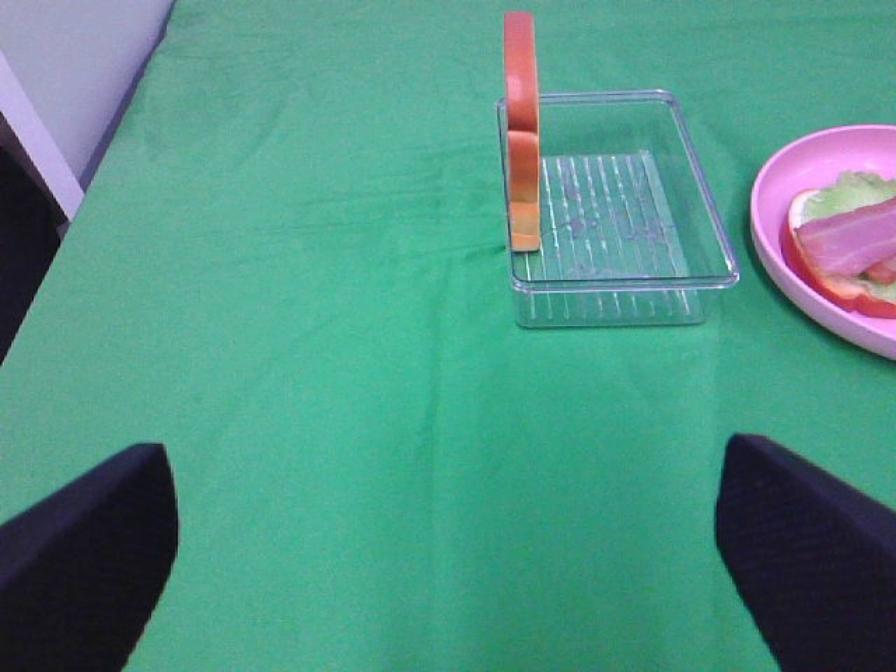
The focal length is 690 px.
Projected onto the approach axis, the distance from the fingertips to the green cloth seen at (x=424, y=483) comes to 9 inches.
